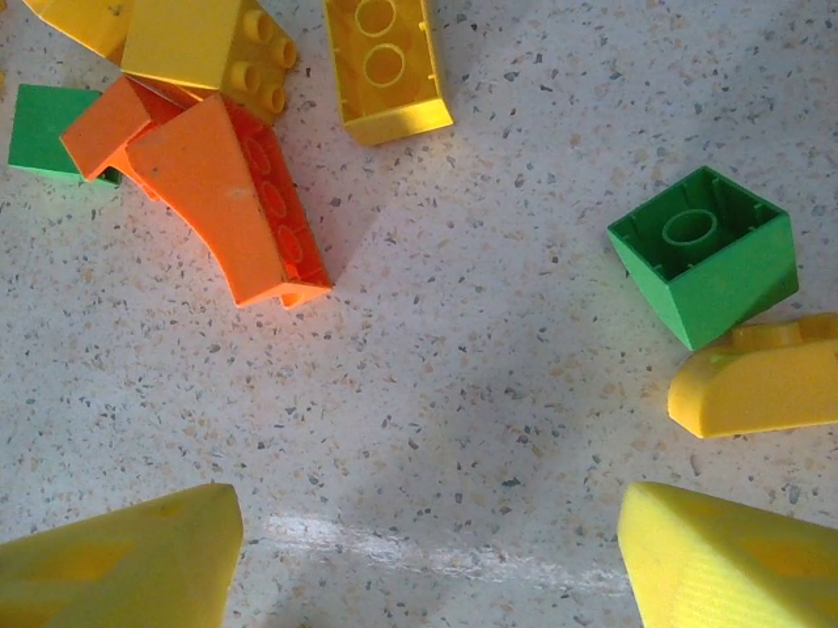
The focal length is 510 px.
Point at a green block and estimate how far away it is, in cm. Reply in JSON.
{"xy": [705, 249], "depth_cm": 13.0}
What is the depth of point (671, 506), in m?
0.078
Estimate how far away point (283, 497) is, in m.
0.183
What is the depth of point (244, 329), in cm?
18.7
